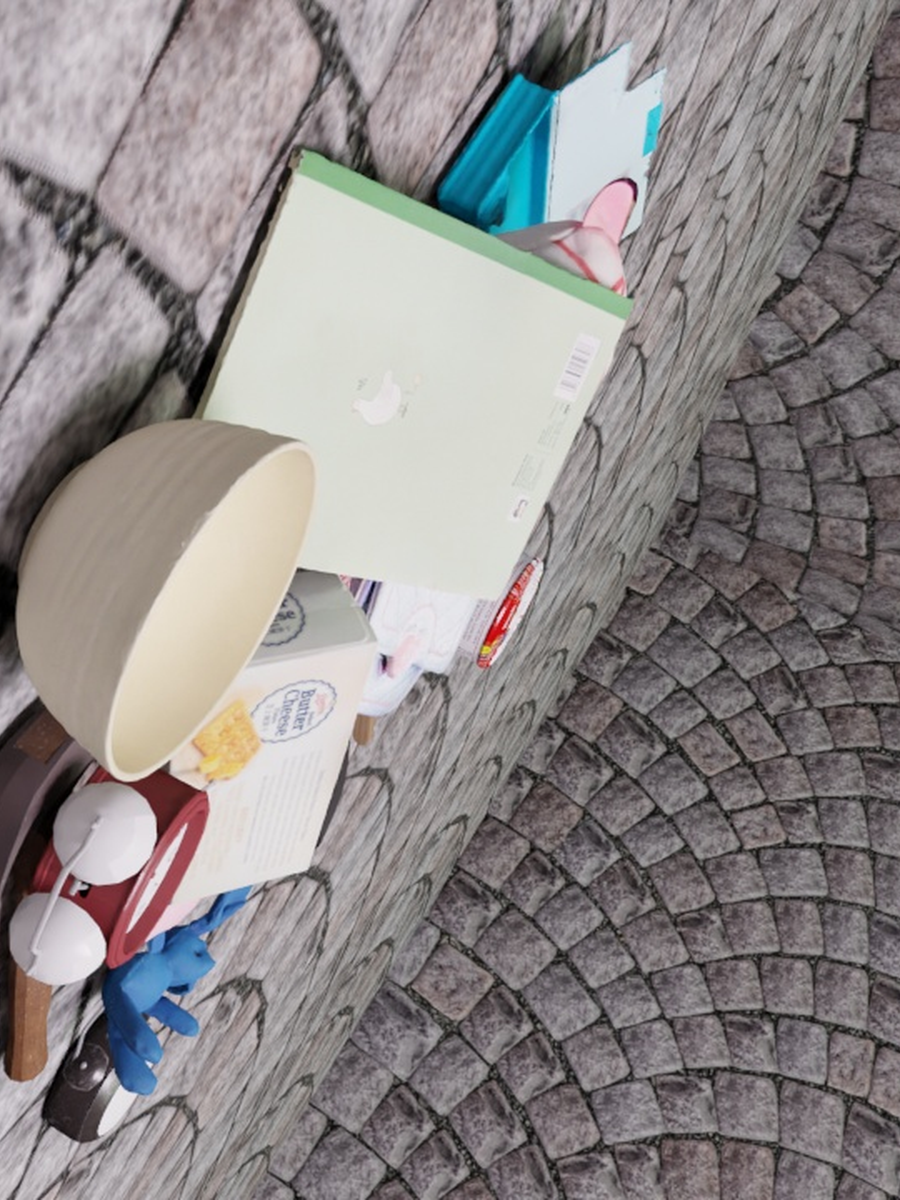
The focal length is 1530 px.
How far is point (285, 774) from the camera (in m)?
0.783
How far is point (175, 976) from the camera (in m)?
0.995
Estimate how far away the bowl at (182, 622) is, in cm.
61.0
